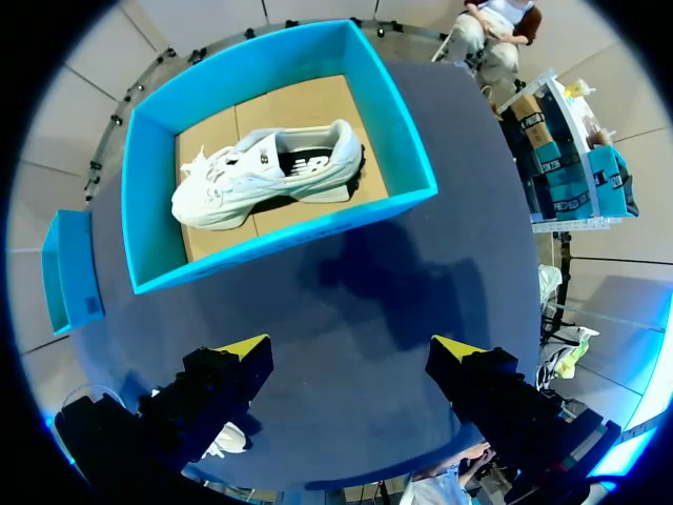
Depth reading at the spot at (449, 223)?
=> 13.6 inches.
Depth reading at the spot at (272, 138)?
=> 7.9 inches.
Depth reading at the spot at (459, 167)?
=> 13.5 inches.
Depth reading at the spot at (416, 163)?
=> 8.1 inches.
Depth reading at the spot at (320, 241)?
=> 12.9 inches.
